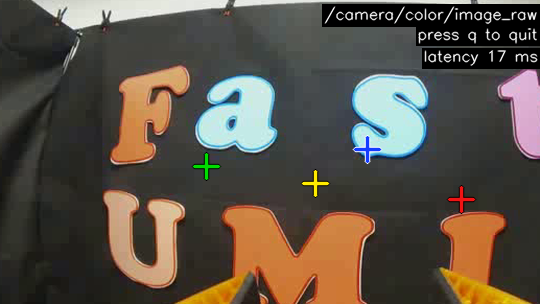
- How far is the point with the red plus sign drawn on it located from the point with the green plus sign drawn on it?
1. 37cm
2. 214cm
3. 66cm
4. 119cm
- 3.
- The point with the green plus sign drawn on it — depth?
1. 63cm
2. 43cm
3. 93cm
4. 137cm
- 3.
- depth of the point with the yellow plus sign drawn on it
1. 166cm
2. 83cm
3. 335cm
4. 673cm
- 2.
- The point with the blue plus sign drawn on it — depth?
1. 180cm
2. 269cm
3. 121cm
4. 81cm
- 4.
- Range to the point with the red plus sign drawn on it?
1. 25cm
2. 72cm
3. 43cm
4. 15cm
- 2.
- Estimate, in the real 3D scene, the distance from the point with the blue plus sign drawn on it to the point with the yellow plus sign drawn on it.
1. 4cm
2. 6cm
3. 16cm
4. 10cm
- 3.
